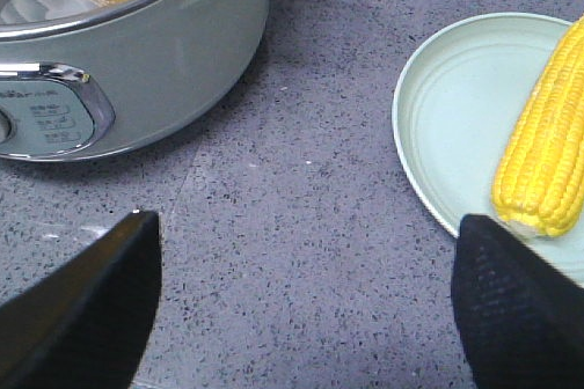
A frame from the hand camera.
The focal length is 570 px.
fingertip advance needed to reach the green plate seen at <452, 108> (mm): 265
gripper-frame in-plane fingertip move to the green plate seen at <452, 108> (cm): 9.8 right, 6.7 down
